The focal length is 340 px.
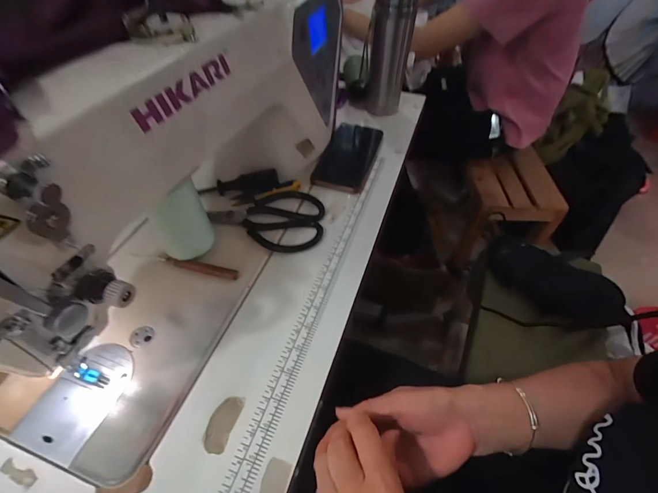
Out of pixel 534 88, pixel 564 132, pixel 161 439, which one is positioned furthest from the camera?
pixel 564 132

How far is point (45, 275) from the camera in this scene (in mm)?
212

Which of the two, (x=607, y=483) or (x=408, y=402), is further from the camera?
(x=408, y=402)

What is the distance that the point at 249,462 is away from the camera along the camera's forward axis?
281 mm

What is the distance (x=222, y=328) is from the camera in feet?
1.155

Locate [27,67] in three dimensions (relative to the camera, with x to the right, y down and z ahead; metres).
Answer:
(-0.192, -0.114, 0.218)

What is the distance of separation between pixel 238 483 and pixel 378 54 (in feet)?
2.213

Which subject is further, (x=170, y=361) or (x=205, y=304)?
(x=205, y=304)

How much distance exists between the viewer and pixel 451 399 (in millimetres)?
303

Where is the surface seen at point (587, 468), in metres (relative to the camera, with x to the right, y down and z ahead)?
(0.176, 0.151, 0.233)

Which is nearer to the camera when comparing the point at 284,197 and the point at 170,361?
the point at 170,361

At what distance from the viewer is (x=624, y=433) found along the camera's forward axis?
0.229 meters

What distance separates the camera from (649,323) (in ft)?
2.767

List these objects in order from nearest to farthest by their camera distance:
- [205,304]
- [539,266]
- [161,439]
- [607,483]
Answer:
[607,483] < [161,439] < [205,304] < [539,266]

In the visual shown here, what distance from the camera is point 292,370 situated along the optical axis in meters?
0.330

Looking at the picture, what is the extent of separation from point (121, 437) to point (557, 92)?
1.157 m

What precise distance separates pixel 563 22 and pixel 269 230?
0.828 meters

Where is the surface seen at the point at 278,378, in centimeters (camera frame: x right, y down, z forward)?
(-4.8, 12.5, 32.5)

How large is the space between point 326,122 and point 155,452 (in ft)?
1.468

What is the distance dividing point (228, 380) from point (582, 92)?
61.76 inches

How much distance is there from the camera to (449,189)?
146.0 centimetres

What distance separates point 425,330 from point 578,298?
543 mm

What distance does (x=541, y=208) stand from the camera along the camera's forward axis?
2.978ft
